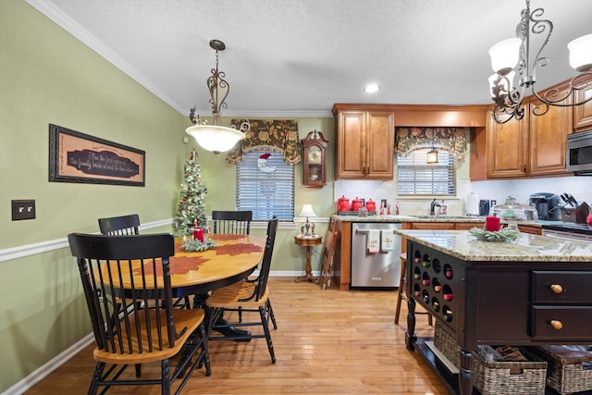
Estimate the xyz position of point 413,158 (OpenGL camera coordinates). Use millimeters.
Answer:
(1855, 611, -3936)

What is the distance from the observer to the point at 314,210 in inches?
153

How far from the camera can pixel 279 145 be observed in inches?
149

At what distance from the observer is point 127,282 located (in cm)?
127

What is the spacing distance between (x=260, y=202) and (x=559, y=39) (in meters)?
3.59

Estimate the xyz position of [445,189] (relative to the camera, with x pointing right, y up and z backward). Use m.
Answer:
(2.36, 0.13, -3.95)

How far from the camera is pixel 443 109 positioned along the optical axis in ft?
11.7

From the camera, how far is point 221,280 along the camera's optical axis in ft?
4.67

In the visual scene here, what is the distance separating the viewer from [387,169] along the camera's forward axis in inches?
141

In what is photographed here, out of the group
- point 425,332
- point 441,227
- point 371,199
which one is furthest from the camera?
point 371,199

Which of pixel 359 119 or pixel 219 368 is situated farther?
pixel 359 119

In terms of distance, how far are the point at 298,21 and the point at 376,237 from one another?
246 cm

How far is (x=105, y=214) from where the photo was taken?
2295mm

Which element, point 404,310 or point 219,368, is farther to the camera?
point 404,310

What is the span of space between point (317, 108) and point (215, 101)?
68.9 inches

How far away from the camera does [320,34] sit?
2031 millimetres

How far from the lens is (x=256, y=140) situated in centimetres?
377

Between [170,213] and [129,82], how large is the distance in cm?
167

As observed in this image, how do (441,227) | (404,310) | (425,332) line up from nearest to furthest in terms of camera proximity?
(425,332) < (404,310) < (441,227)

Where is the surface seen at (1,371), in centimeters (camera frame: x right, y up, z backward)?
(-175, -103, -149)

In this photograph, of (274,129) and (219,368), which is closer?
(219,368)

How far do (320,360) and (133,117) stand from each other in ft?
9.68

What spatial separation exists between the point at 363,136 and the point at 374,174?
562 millimetres
